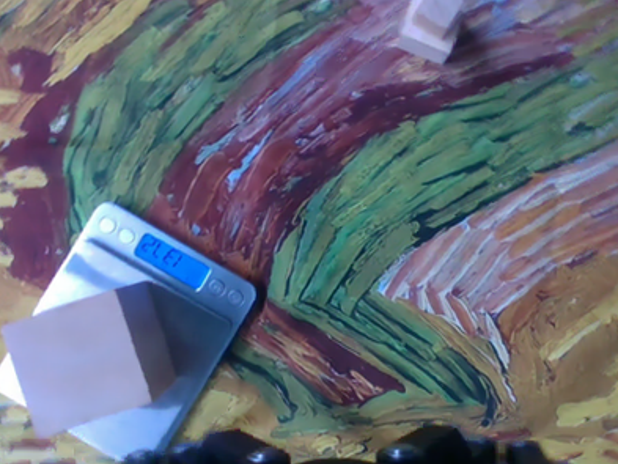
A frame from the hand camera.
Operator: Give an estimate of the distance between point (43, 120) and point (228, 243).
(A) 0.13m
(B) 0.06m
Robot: (A)
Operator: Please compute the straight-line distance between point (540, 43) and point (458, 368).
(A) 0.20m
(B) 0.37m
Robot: (A)
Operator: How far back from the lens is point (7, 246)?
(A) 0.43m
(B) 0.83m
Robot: (A)
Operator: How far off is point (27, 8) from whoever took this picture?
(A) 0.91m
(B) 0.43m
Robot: (B)
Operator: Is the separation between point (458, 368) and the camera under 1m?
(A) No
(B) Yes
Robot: (B)
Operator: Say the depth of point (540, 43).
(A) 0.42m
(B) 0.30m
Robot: (A)
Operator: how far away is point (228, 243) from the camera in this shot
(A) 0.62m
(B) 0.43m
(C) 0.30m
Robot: (B)
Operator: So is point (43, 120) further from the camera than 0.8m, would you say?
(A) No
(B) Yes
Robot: (A)
